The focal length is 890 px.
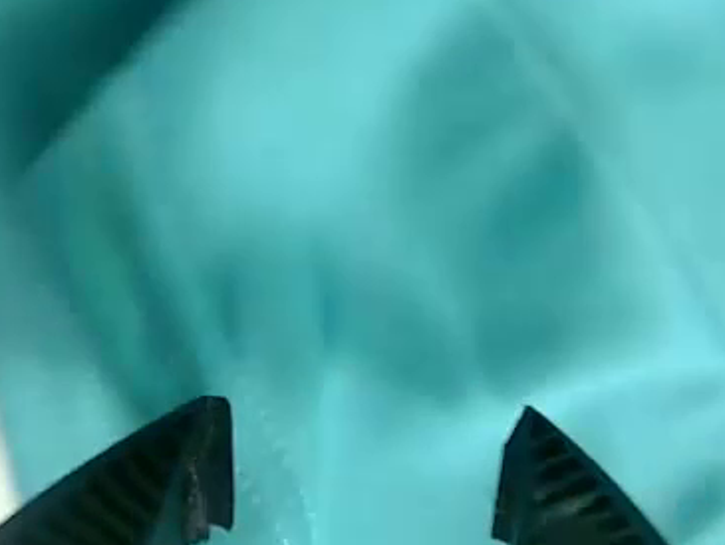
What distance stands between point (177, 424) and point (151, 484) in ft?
0.044

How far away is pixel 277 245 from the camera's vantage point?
0.415 ft

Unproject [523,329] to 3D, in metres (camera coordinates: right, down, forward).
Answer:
(0.024, 0.009, 0.137)

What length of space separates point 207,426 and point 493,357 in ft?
0.148

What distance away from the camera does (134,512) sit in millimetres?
102

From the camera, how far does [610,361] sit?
140 millimetres

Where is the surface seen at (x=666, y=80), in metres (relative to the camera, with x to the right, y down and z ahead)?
(0.042, -0.027, 0.130)

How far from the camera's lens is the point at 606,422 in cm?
14.4

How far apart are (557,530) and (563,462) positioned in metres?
0.015

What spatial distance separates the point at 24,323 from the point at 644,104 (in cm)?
9.4

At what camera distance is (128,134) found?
117 millimetres

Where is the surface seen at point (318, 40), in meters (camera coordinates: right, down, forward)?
(-0.006, -0.030, 0.118)

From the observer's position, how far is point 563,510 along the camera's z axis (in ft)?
0.344

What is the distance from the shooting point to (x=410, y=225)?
0.129 metres

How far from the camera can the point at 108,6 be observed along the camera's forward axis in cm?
11.4

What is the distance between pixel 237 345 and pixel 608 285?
5.6 cm

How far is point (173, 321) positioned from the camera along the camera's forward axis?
0.415 feet

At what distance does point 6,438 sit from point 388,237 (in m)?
0.067
